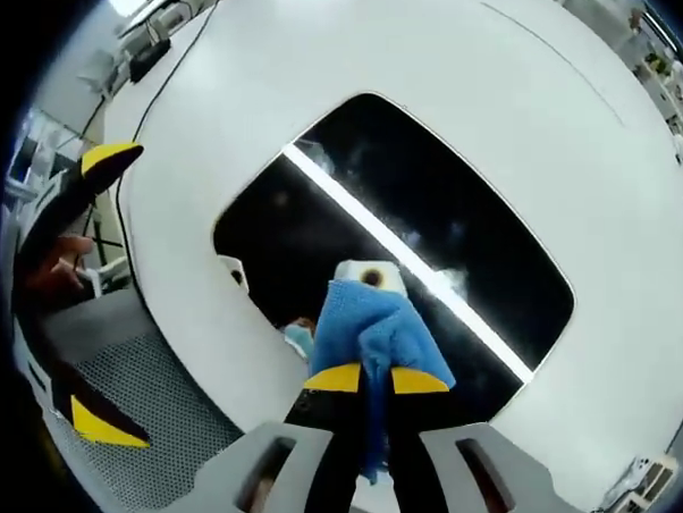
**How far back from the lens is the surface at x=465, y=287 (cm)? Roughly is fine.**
~13 centimetres

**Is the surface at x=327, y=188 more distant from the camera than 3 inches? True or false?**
true

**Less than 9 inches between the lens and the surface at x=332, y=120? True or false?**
true

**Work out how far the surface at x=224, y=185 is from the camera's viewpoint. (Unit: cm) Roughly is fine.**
~16 centimetres

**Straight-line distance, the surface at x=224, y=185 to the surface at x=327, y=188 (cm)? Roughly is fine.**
~8 centimetres

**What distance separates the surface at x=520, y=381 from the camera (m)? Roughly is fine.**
~0.11 metres

